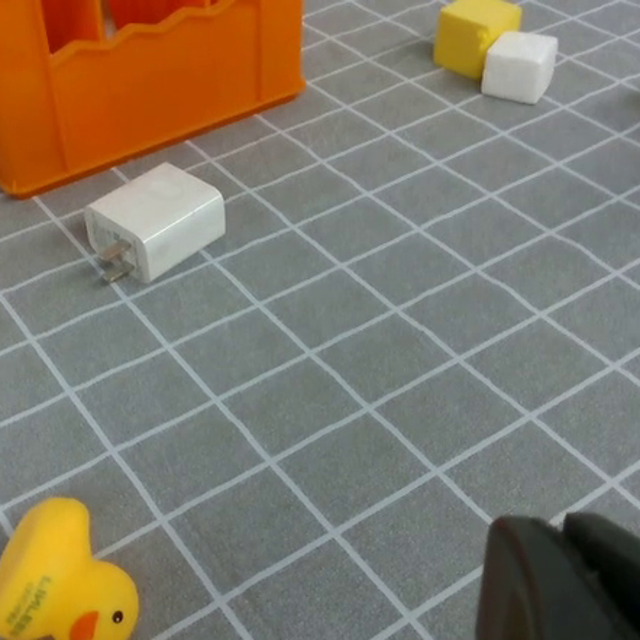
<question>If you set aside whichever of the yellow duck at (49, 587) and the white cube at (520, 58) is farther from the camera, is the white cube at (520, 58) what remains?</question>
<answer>no</answer>
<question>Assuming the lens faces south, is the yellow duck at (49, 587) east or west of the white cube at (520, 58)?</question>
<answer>east</answer>
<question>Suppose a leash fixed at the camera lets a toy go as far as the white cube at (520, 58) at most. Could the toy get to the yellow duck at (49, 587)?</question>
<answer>yes</answer>
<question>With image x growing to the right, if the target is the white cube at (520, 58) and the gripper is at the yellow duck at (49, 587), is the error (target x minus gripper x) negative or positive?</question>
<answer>positive</answer>
